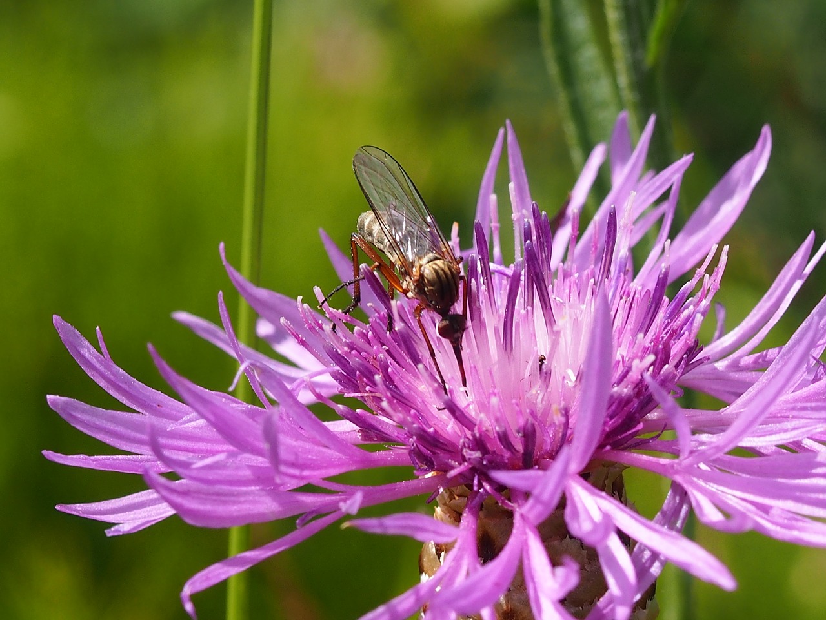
If I'm looking through this camera, how far away is the fly? Answer: Approx. 6.5 centimetres.
i need the depth for the spot at (628, 52) Answer: Approx. 6.2 centimetres.
Compute the depth of the spot at (599, 75) in camera coordinates. Answer: Approx. 6.6 centimetres.
Less than 17 centimetres between the lens and the spot at (595, 177)? (Y/N) Answer: Y.
distance camera the spot at (714, 489) Answer: Approx. 5.1 centimetres.
